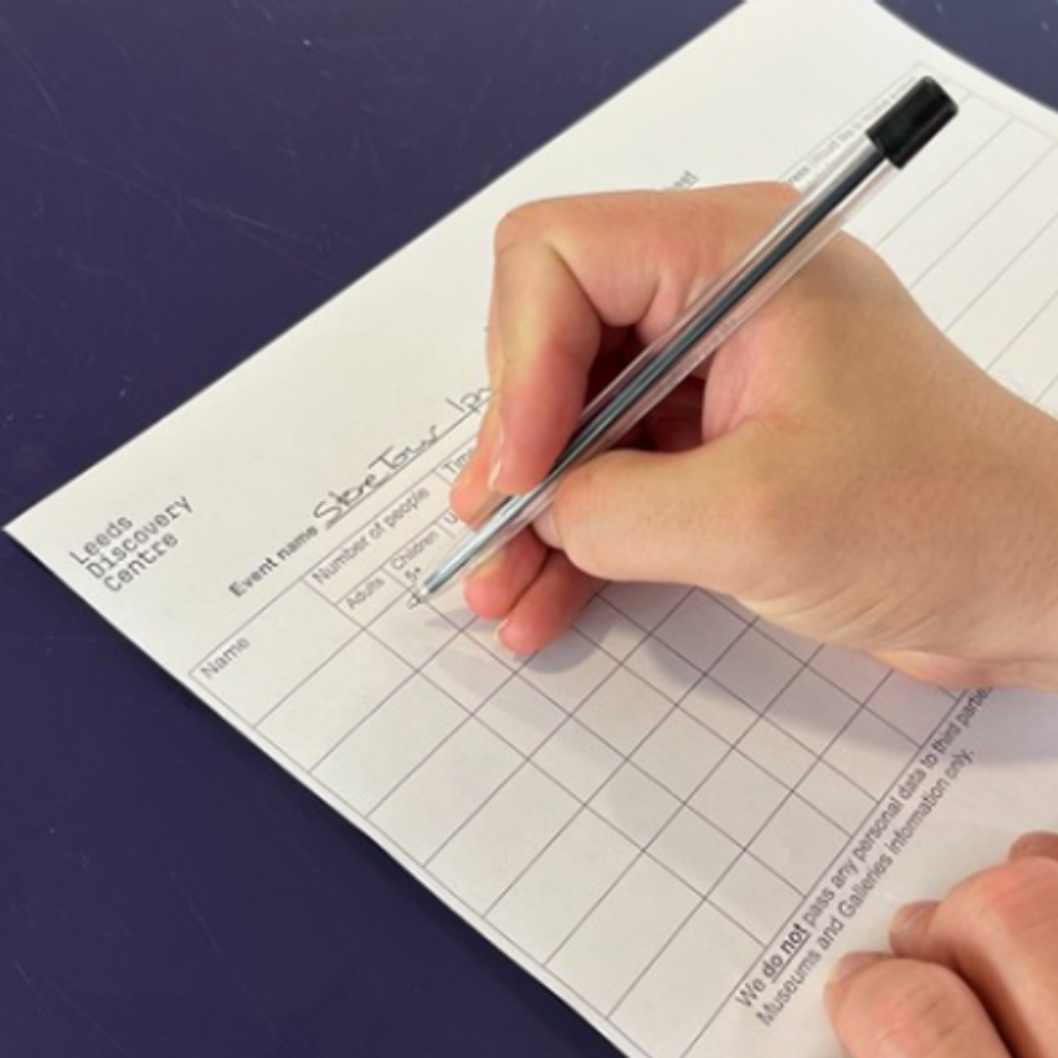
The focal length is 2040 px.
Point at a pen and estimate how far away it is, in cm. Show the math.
Position in the image: (712, 317)
Edge pixels: (415, 597), (945, 94)
Apparent size = √((945 − 415)² + (597 − 94)²) = 731 px
True size ≈ 13.6 cm
Depth = focal length × true size / apparent size = 2040 × 13.6 / 731 = 38.0 cm
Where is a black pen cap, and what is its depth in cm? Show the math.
Position in the image: (912, 122)
Edge pixels: (882, 152), (944, 90)
Apparent size = √((944 − 882)² + (152 − 90)²) = 88 px
True size ≈ 1.5 cm
Depth = focal length × true size / apparent size = 2040 × 1.5 / 88 = 34.8 cm
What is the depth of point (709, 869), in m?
0.40
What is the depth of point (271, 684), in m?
0.41
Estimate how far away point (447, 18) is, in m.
0.53
